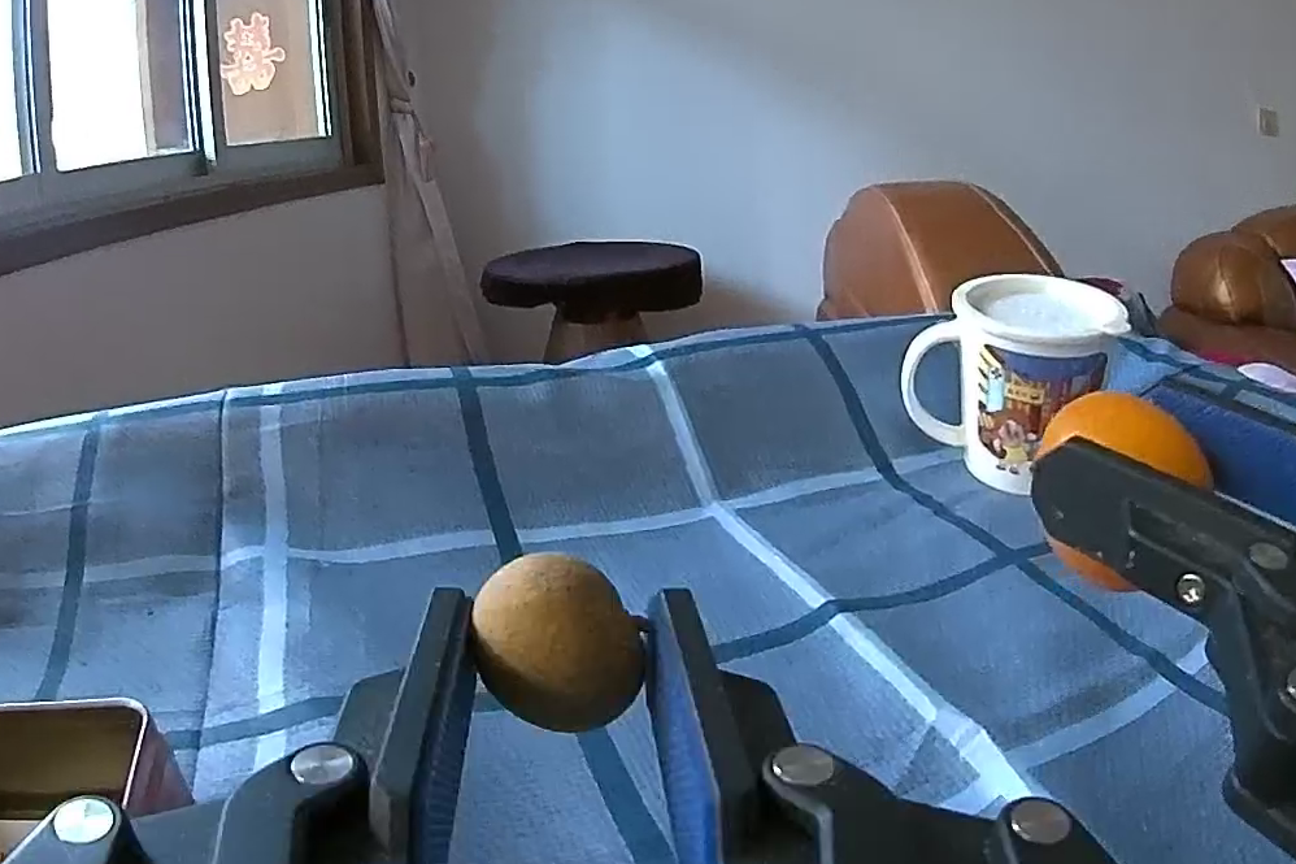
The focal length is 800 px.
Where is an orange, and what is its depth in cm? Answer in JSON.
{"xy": [1117, 421], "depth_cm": 12.1}
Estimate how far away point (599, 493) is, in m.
0.387
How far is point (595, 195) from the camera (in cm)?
254.6
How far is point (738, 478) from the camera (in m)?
0.397
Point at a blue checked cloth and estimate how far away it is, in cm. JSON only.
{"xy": [222, 556], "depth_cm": 33.9}
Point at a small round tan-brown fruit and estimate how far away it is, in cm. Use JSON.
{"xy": [555, 638], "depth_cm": 10.5}
